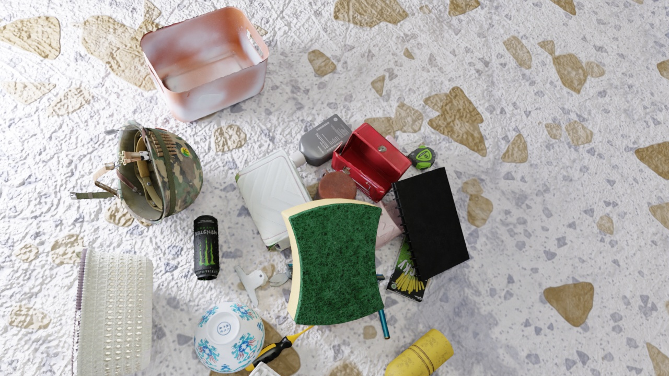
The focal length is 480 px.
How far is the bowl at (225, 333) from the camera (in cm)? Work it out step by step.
Edge pixels: (229, 301), (229, 373)
True size ≈ 14.3 cm
Size in pixels = 373 - 301 = 72 px
Distance from the camera = focal length × true size / size in pixels = 480 × 14.3 / 72 = 95.3 cm
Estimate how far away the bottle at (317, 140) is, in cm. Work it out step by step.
Edge pixels: (293, 162), (348, 126)
True size ≈ 16.2 cm
Size in pixels = √((348 - 293)² + (162 - 126)²) = 66 px
Distance from the camera = focal length × true size / size in pixels = 480 × 16.2 / 66 = 117.8 cm
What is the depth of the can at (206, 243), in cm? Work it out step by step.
Edge pixels: (206, 215), (206, 280)
True size ≈ 14.1 cm
Size in pixels = 280 - 215 = 65 px
Distance from the camera = focal length × true size / size in pixels = 480 × 14.1 / 65 = 104.1 cm
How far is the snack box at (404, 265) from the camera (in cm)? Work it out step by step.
Edge pixels: (404, 238), (387, 290)
True size ≈ 12.7 cm
Size in pixels = √((404 - 387)² + (290 - 238)²) = 55 px
Distance from the camera = focal length × true size / size in pixels = 480 × 12.7 / 55 = 110.8 cm
